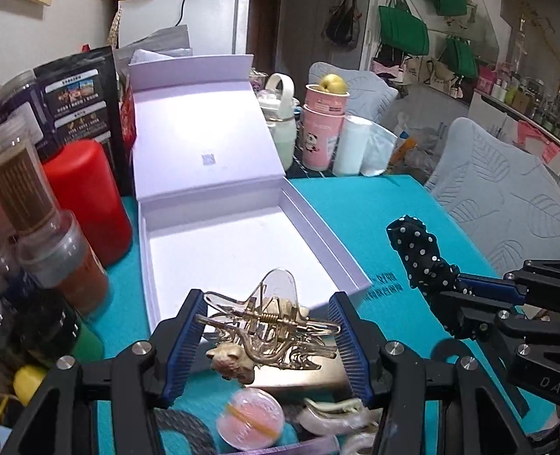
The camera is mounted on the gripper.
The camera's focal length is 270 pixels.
Which one is closer to the lens, the teal mat @ [354, 201] or the open white box @ [196, 210], in this image?
A: the teal mat B: the open white box
B
Say how far the teal mat @ [354, 201] is from the open white box @ [196, 210].
A: 0.28m B: 0.48m
A
Which of point [178, 357] and point [304, 67] is at the front, depth-wise?
A: point [304, 67] B: point [178, 357]
B
If I'm looking through this camera, how far away is point [463, 102]?
A: 1.71m B: 0.93m
A
Let me know the depth of the purple comb @ [280, 453].
A: 0.68m B: 0.14m C: 0.24m D: 0.41m
B
camera to the yellow-green fruit @ [332, 83] longer than camera to the red canister @ [86, 201]?
A: Yes B: No
A
What's the z-distance of the cream hair clip @ [337, 414] from the camera?
A: 0.06m B: 0.20m C: 0.13m D: 0.09m
B
